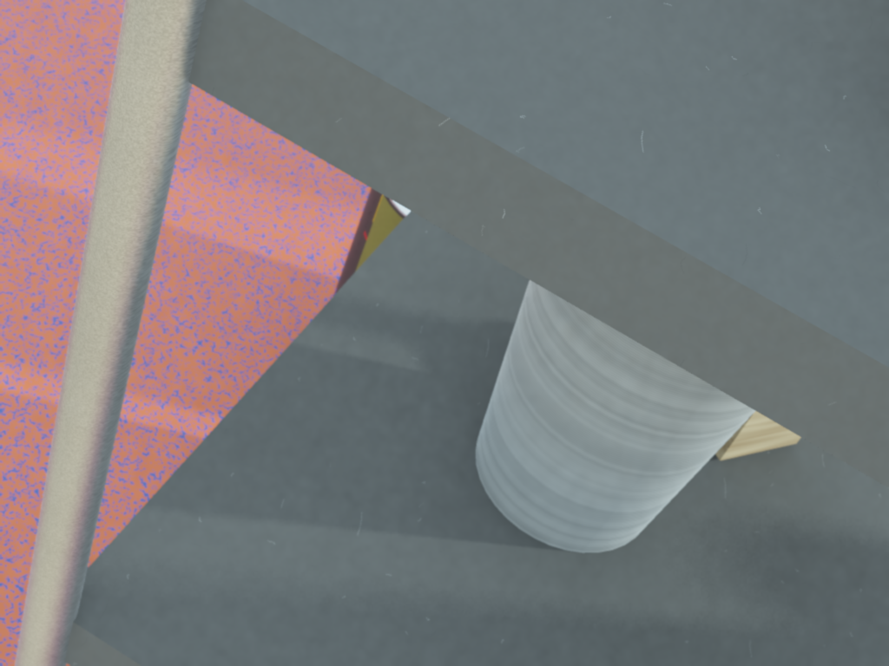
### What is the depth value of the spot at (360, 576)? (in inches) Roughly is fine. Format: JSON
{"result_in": 13}

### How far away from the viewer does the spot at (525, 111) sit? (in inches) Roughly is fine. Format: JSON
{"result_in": 8}

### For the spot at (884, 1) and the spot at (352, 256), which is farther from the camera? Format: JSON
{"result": "spot at (352, 256)"}

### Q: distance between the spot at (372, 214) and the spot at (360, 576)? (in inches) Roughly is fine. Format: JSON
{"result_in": 10}

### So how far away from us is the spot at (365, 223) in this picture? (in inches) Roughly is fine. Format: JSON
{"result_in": 23}

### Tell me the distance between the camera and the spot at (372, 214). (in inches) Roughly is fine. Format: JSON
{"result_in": 22}

